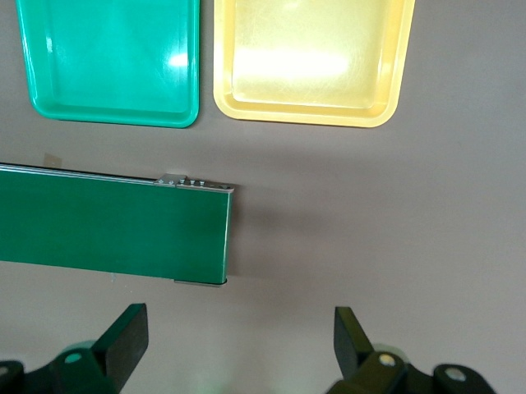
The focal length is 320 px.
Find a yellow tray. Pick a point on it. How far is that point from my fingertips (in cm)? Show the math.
Where the fingertips would meet: at (244, 314), depth ≈ 16.4 cm
Yellow tray: at (320, 61), depth ≈ 46.3 cm
Forward = object depth − fingertip depth = 46.3 − 16.4 = 29.9 cm
Right of the fingertips ≈ 9.2 cm
Down from the fingertips ≈ -26.0 cm
Distance = √(forward² + right² + down²) = √(29.9² + 9.2² + (-26.0)²) = 40.7 cm
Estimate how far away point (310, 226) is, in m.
0.536
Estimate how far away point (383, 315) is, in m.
0.579
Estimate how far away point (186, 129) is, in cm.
49.7
